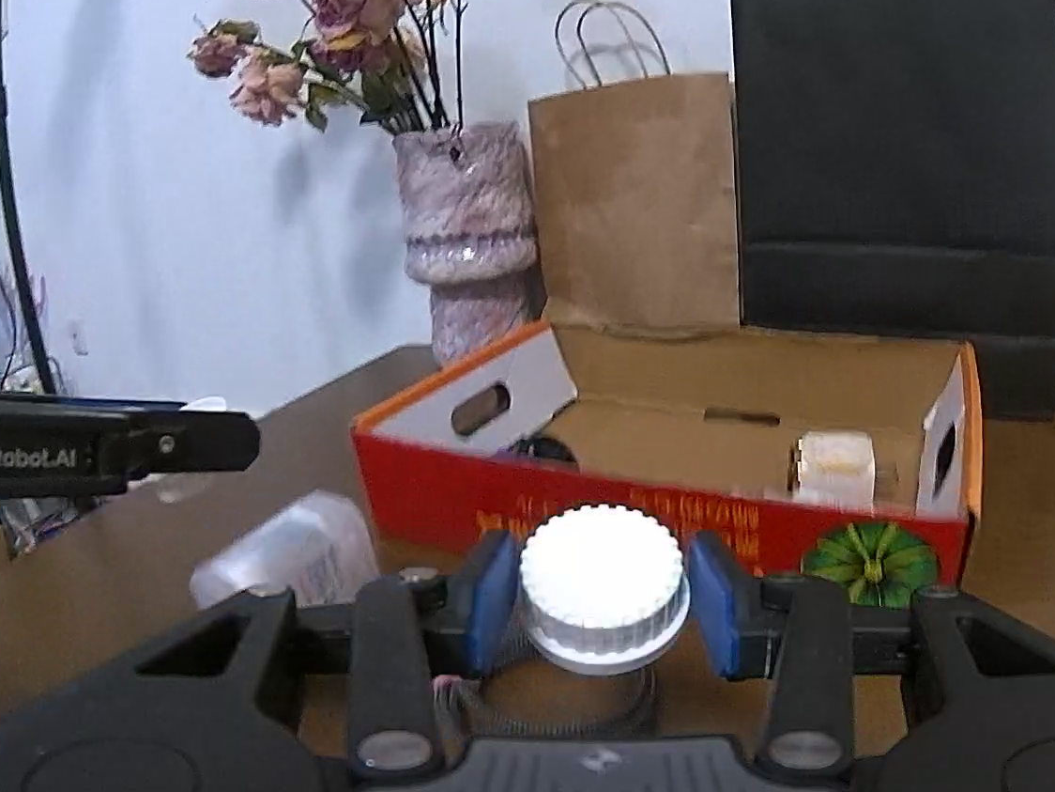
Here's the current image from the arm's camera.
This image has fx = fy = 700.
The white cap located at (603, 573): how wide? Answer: Probably around 2.9 centimeters.
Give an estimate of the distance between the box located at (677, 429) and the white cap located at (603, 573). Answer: Looks like 39.4 centimeters.
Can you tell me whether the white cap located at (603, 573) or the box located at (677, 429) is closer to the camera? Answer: The white cap, it seems.
